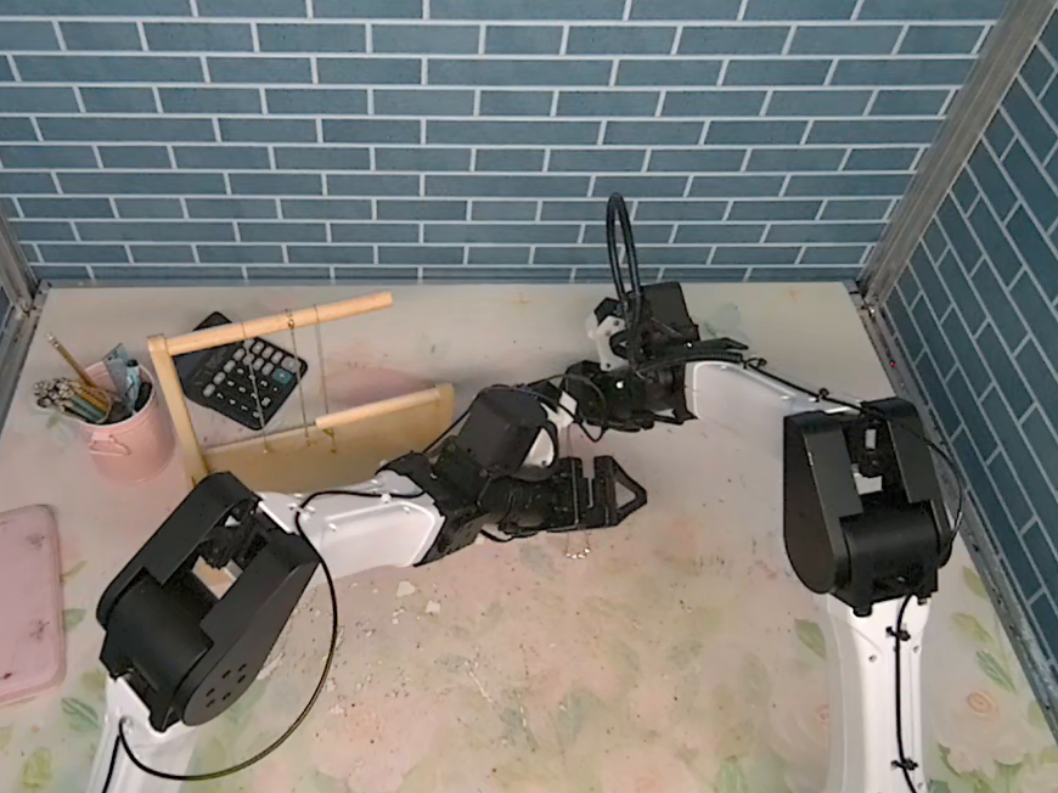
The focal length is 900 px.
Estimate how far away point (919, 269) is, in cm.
119.2
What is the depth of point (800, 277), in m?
1.278
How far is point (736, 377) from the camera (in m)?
0.753
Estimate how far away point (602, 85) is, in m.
1.031
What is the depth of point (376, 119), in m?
1.066
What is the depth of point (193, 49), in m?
0.995
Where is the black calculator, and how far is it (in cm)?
(247, 383), 109.6 cm
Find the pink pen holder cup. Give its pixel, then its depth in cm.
(139, 446), 98.1 cm
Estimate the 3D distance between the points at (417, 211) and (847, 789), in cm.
79.0
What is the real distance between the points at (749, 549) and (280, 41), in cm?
76.0
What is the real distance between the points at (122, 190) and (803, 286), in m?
0.935
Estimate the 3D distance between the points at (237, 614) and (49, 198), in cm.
81.5
